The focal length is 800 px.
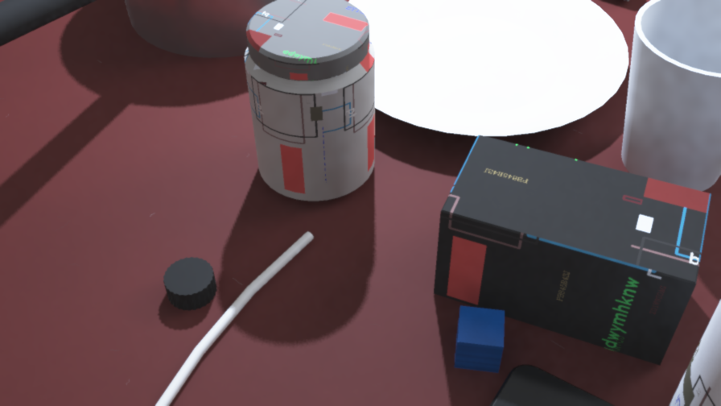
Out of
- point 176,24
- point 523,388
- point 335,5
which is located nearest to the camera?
point 523,388

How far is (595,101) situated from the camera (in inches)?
21.64

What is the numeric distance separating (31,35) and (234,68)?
0.18m

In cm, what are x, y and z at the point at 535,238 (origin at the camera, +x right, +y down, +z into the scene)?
(8.6, 1.8, 39.7)

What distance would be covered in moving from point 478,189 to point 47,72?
37.0cm

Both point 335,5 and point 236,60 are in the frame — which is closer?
point 335,5

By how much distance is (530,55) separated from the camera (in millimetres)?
618

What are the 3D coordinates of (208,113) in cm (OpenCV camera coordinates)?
(-10.9, -6.4, 57.8)

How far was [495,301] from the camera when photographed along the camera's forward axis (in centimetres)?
44.1

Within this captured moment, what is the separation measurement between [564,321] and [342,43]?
0.19 metres

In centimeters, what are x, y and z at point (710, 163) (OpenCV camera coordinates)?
(21.4, -2.4, 49.2)

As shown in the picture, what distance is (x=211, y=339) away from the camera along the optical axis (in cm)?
43.2

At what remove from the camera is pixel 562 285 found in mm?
412

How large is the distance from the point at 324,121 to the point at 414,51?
18.7cm

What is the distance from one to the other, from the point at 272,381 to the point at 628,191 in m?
0.21

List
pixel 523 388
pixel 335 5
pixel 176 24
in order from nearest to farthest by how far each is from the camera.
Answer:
pixel 523 388 < pixel 335 5 < pixel 176 24

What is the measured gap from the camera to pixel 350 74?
0.45m

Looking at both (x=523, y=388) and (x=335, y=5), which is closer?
(x=523, y=388)

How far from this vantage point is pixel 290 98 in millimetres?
450

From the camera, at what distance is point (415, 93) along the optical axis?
586 mm

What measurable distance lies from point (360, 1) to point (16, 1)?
27.2 cm

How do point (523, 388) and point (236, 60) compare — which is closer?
point (523, 388)

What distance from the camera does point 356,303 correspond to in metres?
0.46
